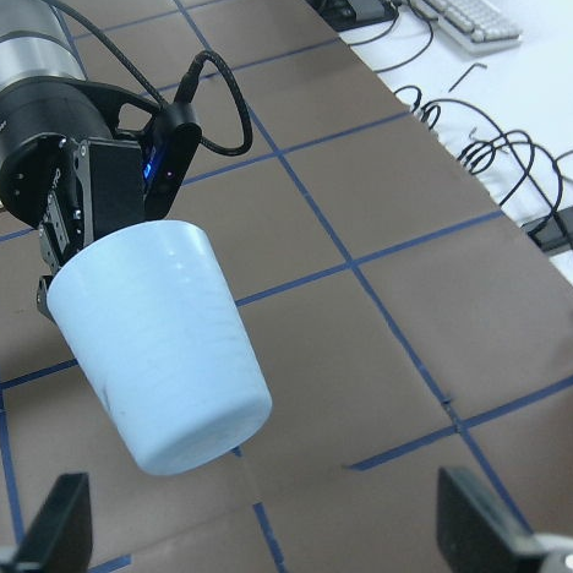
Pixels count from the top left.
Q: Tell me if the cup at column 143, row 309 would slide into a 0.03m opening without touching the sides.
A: Nope.
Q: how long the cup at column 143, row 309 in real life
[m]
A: Estimated 0.098m.
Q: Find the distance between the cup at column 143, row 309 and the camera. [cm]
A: 21.3cm.
